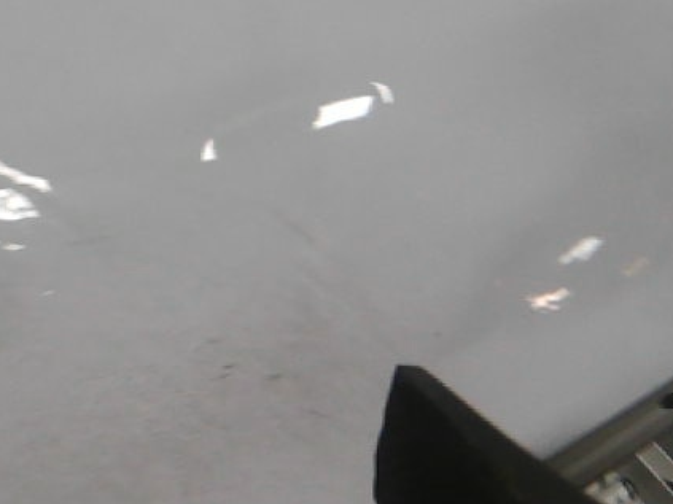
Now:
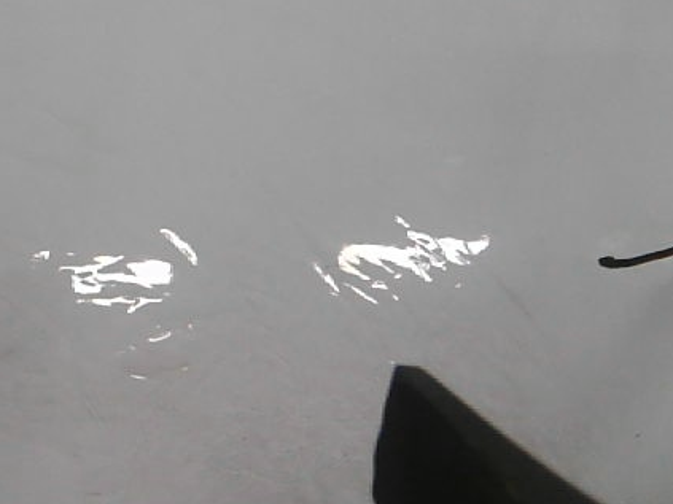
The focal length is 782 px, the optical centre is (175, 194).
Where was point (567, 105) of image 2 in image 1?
[322, 7]
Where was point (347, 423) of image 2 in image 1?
[138, 391]
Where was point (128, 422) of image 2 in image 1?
out of view
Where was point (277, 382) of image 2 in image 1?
[51, 369]
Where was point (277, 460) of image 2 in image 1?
[66, 449]
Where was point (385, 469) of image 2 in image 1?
on the gripper
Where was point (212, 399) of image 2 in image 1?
out of view
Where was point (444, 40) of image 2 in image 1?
out of view
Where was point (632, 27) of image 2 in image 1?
out of view
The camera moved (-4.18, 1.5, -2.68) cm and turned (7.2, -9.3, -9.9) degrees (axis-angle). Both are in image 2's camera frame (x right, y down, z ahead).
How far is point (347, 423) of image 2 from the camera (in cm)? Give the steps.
Same point in image 1: (138, 391)
Lens distortion: small
With the camera's turn undone = (138, 391) rotated by (-7.2, 9.3, 9.9) degrees = (222, 501)
Parallax in x = 222 - 347 = -125 px
Pixels from centre = 222 - 175 = 47 px
Depth = (focal length * move right - pixels from centre * move ahead) / parallax = (782 * (-4.18) - 47 * (-2.68)) / (-125) = (-3268.76 - (-125.96)) / (-125) = -3142.8 / (-125) = 25.1 cm
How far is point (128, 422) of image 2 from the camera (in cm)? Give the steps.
Same point in image 1: out of view, so can't triangulate
Estimated depth ~ 23.0 cm
